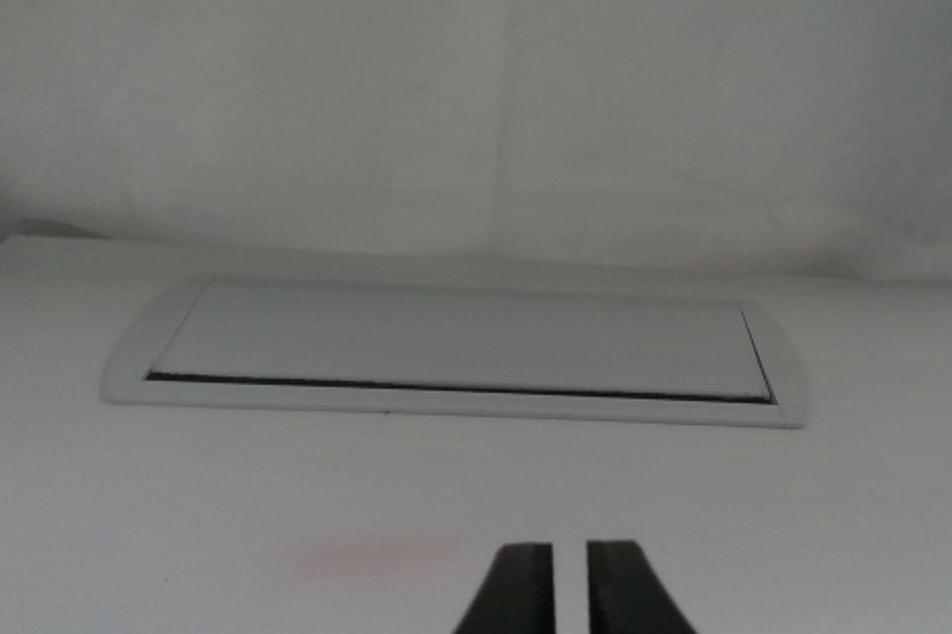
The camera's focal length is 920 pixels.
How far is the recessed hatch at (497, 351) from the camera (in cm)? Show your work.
True size: about 34.2 cm
Edges: (121, 338), (795, 362)
Apparent size = sqrt((795 - 121)^2 + (362 - 338)^2) = 674 px
Depth = focal length * true size / apparent size = 920 * 34.2 / 674 = 46.7 cm
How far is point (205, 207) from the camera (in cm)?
55.0
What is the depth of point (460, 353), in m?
0.466
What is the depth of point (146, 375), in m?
0.428
